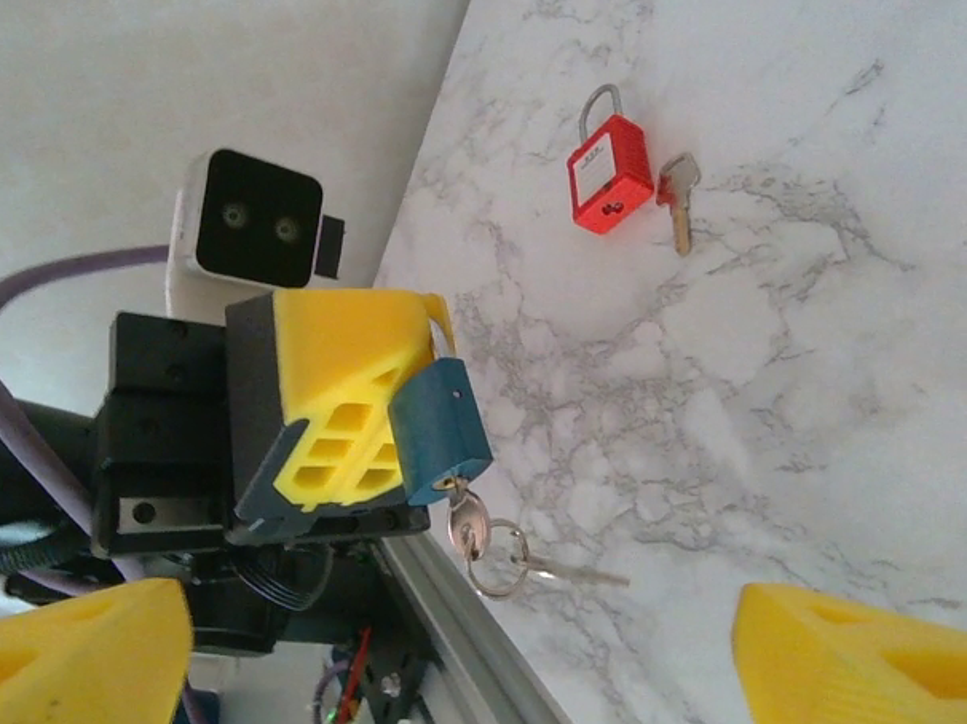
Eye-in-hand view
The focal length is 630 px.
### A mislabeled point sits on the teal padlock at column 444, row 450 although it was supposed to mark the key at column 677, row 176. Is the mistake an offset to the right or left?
left

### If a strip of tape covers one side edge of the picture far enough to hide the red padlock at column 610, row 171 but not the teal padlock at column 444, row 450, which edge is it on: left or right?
right

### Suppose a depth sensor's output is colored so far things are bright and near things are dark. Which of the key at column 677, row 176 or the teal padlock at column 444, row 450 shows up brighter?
the key

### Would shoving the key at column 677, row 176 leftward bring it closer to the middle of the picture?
yes

